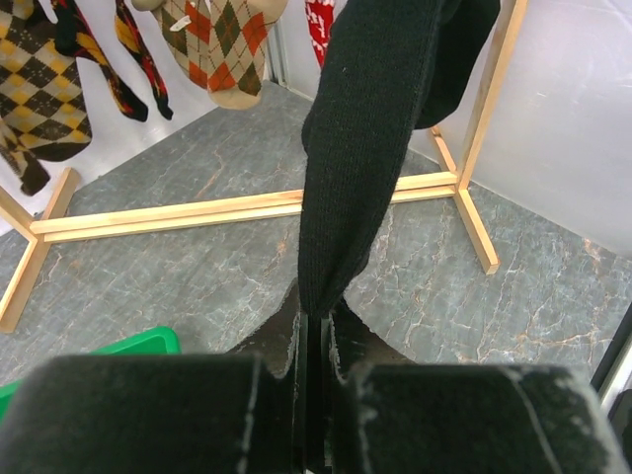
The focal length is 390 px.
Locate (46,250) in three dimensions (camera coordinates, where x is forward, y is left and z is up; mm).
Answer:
(539, 387, -16)

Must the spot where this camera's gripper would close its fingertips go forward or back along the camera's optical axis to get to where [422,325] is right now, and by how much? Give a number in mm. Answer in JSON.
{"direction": "forward", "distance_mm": 293}

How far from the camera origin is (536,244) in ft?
1.638

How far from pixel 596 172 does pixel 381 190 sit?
51.0 centimetres

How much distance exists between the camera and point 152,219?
529 mm

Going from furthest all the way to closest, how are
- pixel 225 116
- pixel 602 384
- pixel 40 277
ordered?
1. pixel 225 116
2. pixel 40 277
3. pixel 602 384

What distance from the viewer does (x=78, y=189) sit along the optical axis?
61.9 cm

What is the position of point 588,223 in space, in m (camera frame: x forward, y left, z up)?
(0.518, -0.361, 0.020)

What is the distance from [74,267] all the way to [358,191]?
552 mm

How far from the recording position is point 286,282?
488 mm

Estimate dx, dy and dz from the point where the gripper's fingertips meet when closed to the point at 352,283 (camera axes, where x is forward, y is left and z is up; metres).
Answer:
(0.332, -0.039, -0.037)

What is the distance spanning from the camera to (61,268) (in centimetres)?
52.4

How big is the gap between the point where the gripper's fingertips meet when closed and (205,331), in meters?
0.345

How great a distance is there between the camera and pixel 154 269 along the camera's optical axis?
513 millimetres

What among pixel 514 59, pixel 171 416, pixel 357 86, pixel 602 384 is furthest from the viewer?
pixel 514 59

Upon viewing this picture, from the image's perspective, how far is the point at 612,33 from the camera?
0.388m

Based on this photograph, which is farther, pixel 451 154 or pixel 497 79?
pixel 451 154

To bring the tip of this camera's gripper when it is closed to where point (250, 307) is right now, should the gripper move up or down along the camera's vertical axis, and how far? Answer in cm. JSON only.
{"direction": "down", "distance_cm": 6.5}

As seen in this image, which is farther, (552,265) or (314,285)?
(552,265)

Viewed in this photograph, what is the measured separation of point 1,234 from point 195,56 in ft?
1.303

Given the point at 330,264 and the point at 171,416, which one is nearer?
the point at 171,416

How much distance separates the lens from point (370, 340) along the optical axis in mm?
86

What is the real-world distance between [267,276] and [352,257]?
403 millimetres

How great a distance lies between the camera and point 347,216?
3.89 inches

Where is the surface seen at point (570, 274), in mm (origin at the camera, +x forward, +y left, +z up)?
(470, -305, -43)

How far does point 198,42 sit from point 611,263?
57.8 centimetres

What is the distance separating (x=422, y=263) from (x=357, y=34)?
0.423 meters
